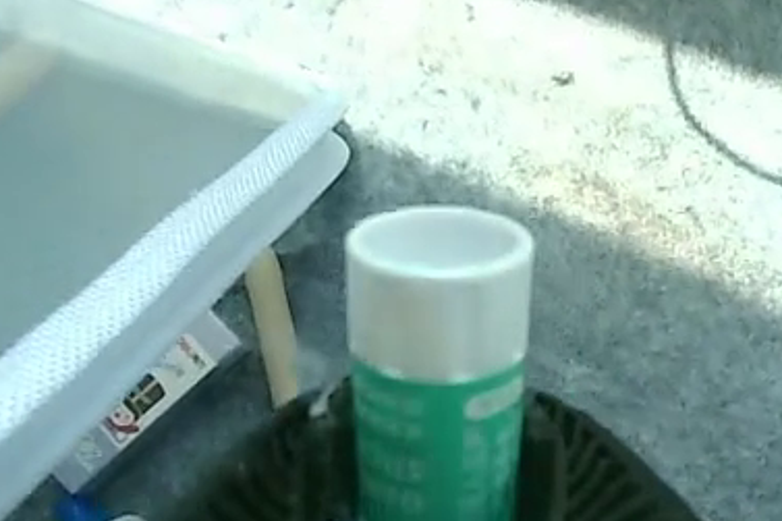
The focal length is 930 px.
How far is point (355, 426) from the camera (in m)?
0.114
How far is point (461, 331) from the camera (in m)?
0.103
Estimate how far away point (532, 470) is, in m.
0.116
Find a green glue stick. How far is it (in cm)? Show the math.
Location: (436, 333)
Opposite edges: (357, 467), (515, 467)
Size in the image = 515 - 357 = 158 px
Real size: about 1.9 cm
Distance from the camera = focal length * real size / size in the image = 930 * 1.9 / 158 = 11.2 cm
